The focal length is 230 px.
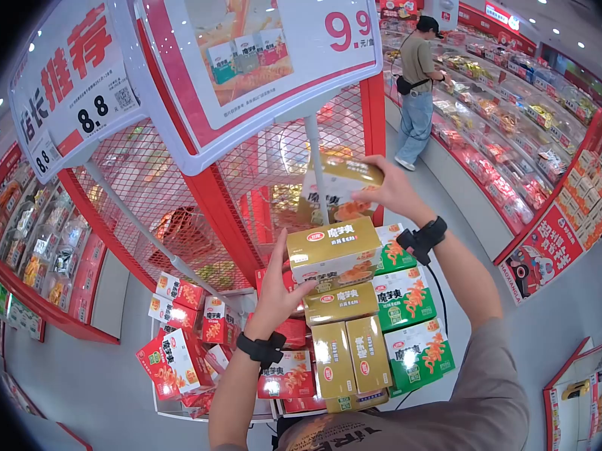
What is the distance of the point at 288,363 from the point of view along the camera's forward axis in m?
0.499

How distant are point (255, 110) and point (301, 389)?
1.858ft

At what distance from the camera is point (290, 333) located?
19.62 inches

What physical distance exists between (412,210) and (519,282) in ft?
5.164

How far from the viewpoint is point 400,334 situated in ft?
1.326

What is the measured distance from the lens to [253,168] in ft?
1.387

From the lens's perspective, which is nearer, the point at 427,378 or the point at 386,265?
the point at 427,378

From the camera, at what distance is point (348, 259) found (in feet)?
1.106

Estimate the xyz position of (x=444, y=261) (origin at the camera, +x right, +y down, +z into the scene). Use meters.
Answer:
(0.230, 0.058, 0.315)

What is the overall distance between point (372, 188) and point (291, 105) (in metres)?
0.218

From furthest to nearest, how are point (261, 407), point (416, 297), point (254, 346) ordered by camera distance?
1. point (261, 407)
2. point (416, 297)
3. point (254, 346)

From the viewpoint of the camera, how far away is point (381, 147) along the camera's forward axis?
1.360 ft

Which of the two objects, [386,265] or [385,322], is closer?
[385,322]

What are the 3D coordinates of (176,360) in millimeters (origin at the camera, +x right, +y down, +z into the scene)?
(-266, 276, 371)

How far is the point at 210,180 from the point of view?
1.360 ft

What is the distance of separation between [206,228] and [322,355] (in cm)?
47.2

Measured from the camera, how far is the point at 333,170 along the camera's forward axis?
36.2 cm

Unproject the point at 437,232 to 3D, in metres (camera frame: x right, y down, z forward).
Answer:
(0.211, 0.010, 0.314)

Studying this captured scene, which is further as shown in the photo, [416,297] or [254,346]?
[416,297]

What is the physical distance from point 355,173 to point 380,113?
0.125 metres

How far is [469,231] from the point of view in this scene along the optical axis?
1468 millimetres

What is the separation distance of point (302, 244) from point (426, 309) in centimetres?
32.0

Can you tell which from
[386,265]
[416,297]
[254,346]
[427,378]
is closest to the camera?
[254,346]
